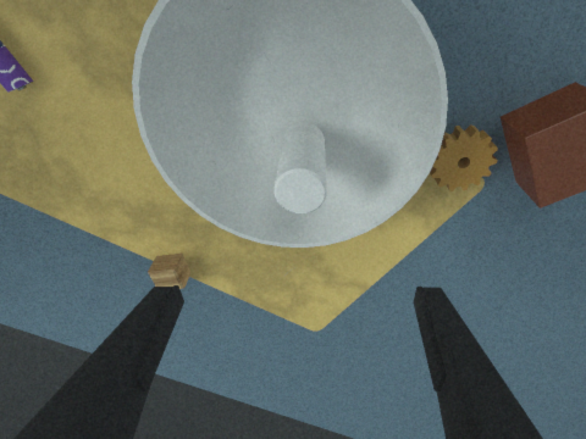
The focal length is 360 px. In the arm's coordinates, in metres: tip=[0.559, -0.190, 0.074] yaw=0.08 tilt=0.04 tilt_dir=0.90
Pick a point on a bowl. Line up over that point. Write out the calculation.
Bowl: at (275, 81)
Going straight down, the gripper lands at: (304, 196)
Error right in the picture ~ -0.018 m
Error up in the picture ~ 0.040 m
Picture right, in the arm's axes = (cos(yaw), sin(yaw)) = (cos(0.08), sin(0.08)) = (0.997, 0.080)
Picture up, in the arm's axes = (-sin(yaw), cos(yaw)) = (-0.080, 0.997)
Move = error right * picture right + error up * picture up = -0.018 * (0.997, 0.080) + 0.040 * (-0.080, 0.997) = (-0.021, 0.038) m
New position = tip + move = (0.559, -0.190) + (-0.021, 0.038) = (0.538, -0.152) m
Length of the move = sqrt((-0.021)**2 + 0.038**2) = 0.043 m
Lined up to begin with (within 0.02 m)? 0.043 >= 0.02, so no
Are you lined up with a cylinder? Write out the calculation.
Cylinder: at (302, 170)
Going straight down, the gripper lands at: (304, 196)
Error right in the picture ~ -0.001 m
Error up in the picture ~ 0.015 m
Picture right, in the arm's axes = (cos(yaw), sin(yaw)) = (cos(0.08), sin(0.08)) = (0.997, 0.080)
Picture up, in the arm's axes = (-sin(yaw), cos(yaw)) = (-0.080, 0.997)
Move = error right * picture right + error up * picture up = -0.001 * (0.997, 0.080) + 0.015 * (-0.080, 0.997) = (-0.002, 0.015) m
New position = tip + move = (0.559, -0.190) + (-0.002, 0.015) = (0.557, -0.175) m
Length of the move = sqrt((-0.002)**2 + 0.015**2) = 0.015 m
Lined up (within 0.02 m)? 0.015 < 0.02, so yes
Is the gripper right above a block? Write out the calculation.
Block: at (562, 143)
Going straight down, the gripper lands at: (304, 196)
Error right in the picture ~ 0.150 m
Error up in the picture ~ 0.012 m
Picture right, in the arm's axes = (cos(yaw), sin(yaw)) = (cos(0.08), sin(0.08)) = (0.997, 0.080)
Picture up, in the arm's axes = (-sin(yaw), cos(yaw)) = (-0.080, 0.997)
Move = error right * picture right + error up * picture up = 0.150 * (0.997, 0.080) + 0.012 * (-0.080, 0.997) = (0.149, 0.024) m
New position = tip + move = (0.559, -0.190) + (0.149, 0.024) = (0.708, -0.166) m
Length of the move = sqrt(0.149**2 + 0.024**2) = 0.151 m
Lined up (within 0.02 m)? 0.151 >= 0.02, so no
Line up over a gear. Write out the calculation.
Gear: at (468, 166)
Going straight down, the gripper lands at: (304, 196)
Error right in the picture ~ 0.108 m
Error up in the picture ~ -0.014 m, ignoring height (the point only appears above the landing spot because of the viewpoint)
Picture right, in the arm's axes = (cos(yaw), sin(yaw)) = (cos(0.08), sin(0.08)) = (0.997, 0.080)
Picture up, in the arm's axes = (-sin(yaw), cos(yaw)) = (-0.080, 0.997)
Move = error right * picture right + error up * picture up = 0.108 * (0.997, 0.080) + (-0.014) * (-0.080, 0.997) = (0.109, -0.005) m
New position = tip + move = (0.559, -0.190) + (0.109, -0.005) = (0.668, -0.195) m
Length of the move = sqrt(0.109**2 + (-0.005)**2) = 0.109 m
Lined up to begin with (within 0.02 m)? 0.109 >= 0.02, so no
